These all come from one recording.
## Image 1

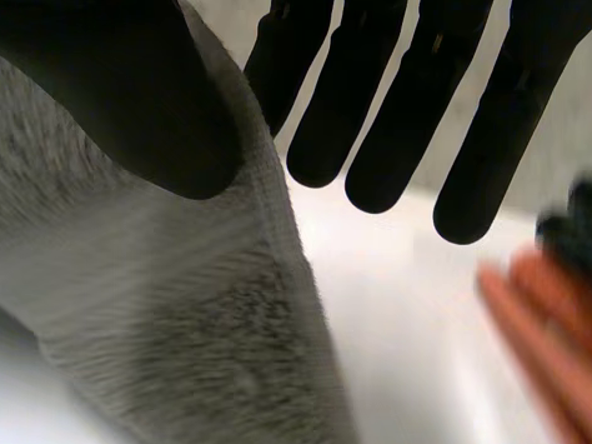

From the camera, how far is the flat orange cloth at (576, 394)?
202 mm.
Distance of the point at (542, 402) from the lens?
220 mm.
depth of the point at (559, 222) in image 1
328 mm.
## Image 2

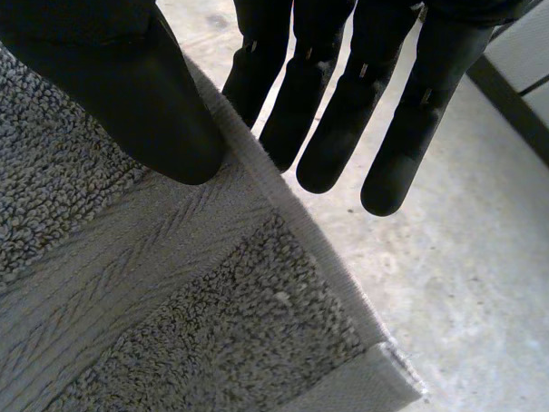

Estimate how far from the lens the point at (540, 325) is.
795 mm.
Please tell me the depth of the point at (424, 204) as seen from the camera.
776 mm.
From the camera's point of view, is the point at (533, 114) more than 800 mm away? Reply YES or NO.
YES.
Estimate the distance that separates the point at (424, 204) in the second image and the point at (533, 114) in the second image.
923 mm.
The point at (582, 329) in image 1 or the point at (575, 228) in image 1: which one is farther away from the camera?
The point at (575, 228) in image 1.
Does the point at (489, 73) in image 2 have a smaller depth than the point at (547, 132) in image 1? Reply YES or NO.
NO.
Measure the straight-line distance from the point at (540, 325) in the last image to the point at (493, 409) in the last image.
315 mm.
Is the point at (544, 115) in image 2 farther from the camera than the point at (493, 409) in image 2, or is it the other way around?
The point at (544, 115) in image 2.
